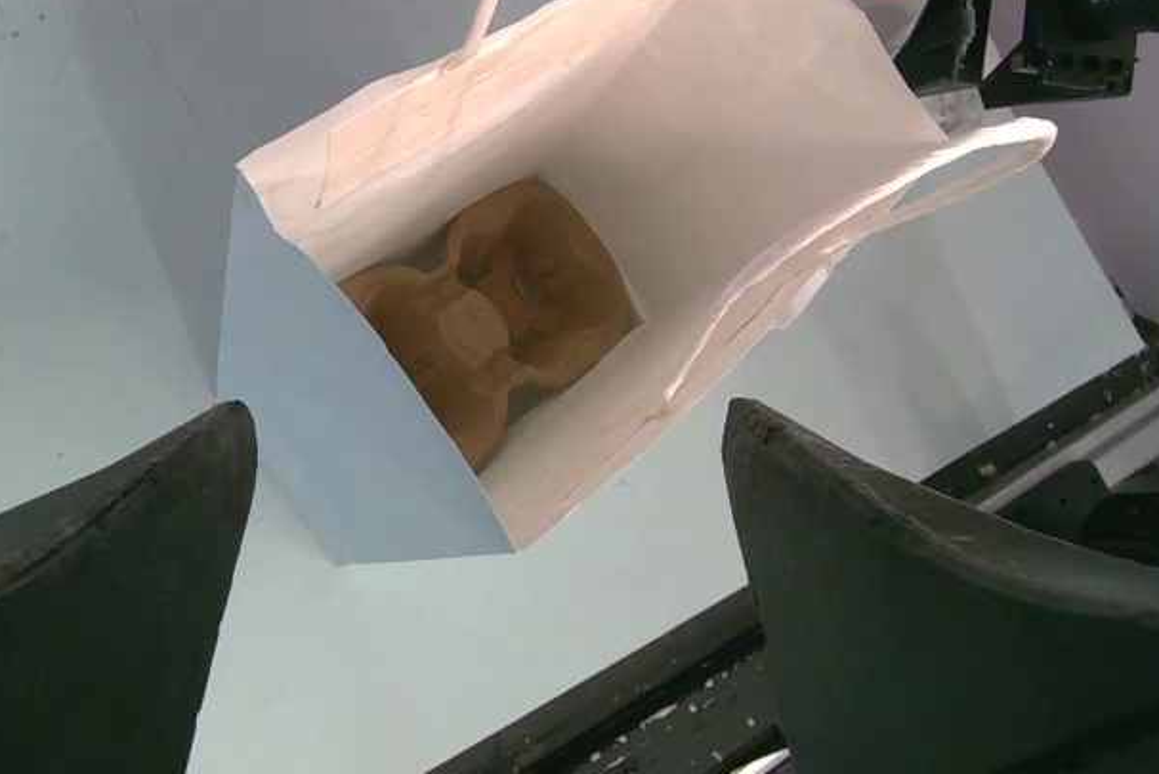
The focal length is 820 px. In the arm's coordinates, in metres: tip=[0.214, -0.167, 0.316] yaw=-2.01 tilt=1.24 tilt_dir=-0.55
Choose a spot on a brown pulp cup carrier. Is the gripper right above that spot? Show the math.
Brown pulp cup carrier: pixel (461, 310)
Where the gripper would land: (417, 466)
Error right in the picture: about 0.058 m
Error up in the picture: about 0.106 m
Picture right, in the arm's axes = (cos(yaw), sin(yaw)) = (cos(-2.01), sin(-2.01)) = (-0.425, -0.905)
Picture up, in the arm's axes = (-sin(yaw), cos(yaw)) = (0.905, -0.425)
Move = error right * picture right + error up * picture up = 0.058 * (-0.425, -0.905) + 0.106 * (0.905, -0.425) = (0.071, -0.098) m
New position = tip + move = (0.214, -0.167) + (0.071, -0.098) = (0.285, -0.265) m
Length of the move = sqrt(0.071^2 + (-0.098)^2) = 0.121 m
Lined up (within 0.02 m)? 0.121 >= 0.02, so no
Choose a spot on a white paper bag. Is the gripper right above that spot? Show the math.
White paper bag: pixel (692, 94)
Where the gripper would land: (417, 466)
Error right in the picture: about 0.130 m
Error up in the picture: about 0.176 m
Picture right, in the arm's axes = (cos(yaw), sin(yaw)) = (cos(-2.01), sin(-2.01)) = (-0.425, -0.905)
Picture up, in the arm's axes = (-sin(yaw), cos(yaw)) = (0.905, -0.425)
Move = error right * picture right + error up * picture up = 0.130 * (-0.425, -0.905) + 0.176 * (0.905, -0.425) = (0.104, -0.192) m
New position = tip + move = (0.214, -0.167) + (0.104, -0.192) = (0.318, -0.359) m
Length of the move = sqrt(0.104^2 + (-0.192)^2) = 0.218 m
Lined up (within 0.02 m)? 0.218 >= 0.02, so no
